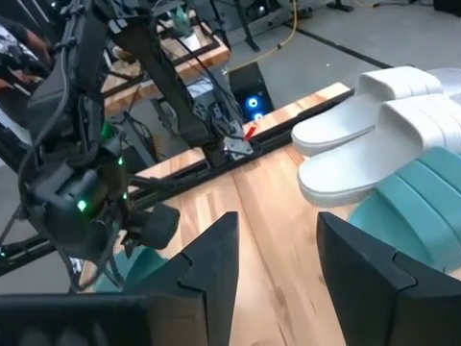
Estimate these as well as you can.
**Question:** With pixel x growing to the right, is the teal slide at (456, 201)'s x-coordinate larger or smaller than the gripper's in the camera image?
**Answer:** Larger

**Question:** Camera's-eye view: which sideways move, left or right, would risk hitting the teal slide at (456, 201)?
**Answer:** Right

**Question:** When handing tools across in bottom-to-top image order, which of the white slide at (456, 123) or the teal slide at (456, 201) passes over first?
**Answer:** The teal slide

